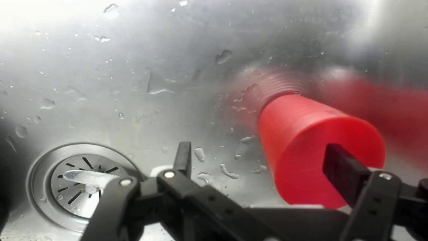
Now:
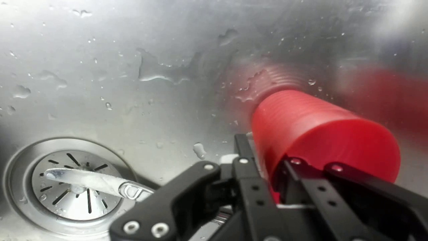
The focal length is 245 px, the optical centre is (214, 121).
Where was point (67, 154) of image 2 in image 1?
[83, 158]
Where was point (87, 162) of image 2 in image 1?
[100, 165]
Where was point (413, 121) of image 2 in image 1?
[387, 127]
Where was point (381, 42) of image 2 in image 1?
[354, 60]
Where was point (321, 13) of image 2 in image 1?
[303, 37]
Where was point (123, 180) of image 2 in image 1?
hidden
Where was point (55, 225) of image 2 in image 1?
[70, 222]
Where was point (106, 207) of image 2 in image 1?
hidden
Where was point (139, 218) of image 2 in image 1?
on the gripper
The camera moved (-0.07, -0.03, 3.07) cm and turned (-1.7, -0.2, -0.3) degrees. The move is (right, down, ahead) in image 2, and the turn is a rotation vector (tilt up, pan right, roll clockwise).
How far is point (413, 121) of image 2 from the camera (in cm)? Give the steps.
Same point in image 1: (387, 127)
Lens distortion: small
Without the rotation = (387, 127) rotated by (1.7, 0.2, 0.3) degrees = (388, 121)
Shift in x = 388 - 413 = -25 px
Pixels from centre = 388 - 214 = 174 px
Depth = (focal length * move right - pixels from centre * move ahead) / shift = (245 * (-0.07) - 174 * 3.07) / (-25) = (-17.15 - 534.18) / (-25) = -551.33 / (-25) = 22.1 cm
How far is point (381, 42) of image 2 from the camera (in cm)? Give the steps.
Same point in image 1: (354, 60)
Lens distortion: small
Without the rotation = (354, 60) rotated by (1.7, 0.2, 0.3) degrees = (357, 53)
Shift in x = 357 - 381 = -24 px
Pixels from centre = 357 - 214 = 143 px
Depth = (focal length * move right - pixels from centre * move ahead) / shift = (245 * (-0.07) - 143 * 3.07) / (-24) = (-17.15 - 439.01) / (-24) = -456.16 / (-24) = 19.0 cm
